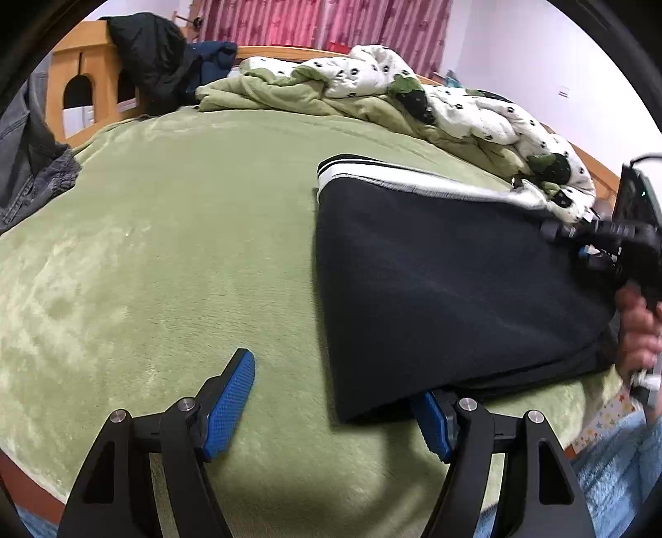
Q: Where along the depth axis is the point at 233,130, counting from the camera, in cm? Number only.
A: 42
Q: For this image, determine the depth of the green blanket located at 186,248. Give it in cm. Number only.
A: 16
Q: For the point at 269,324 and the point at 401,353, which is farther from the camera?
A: point at 269,324
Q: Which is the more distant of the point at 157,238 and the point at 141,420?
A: point at 157,238
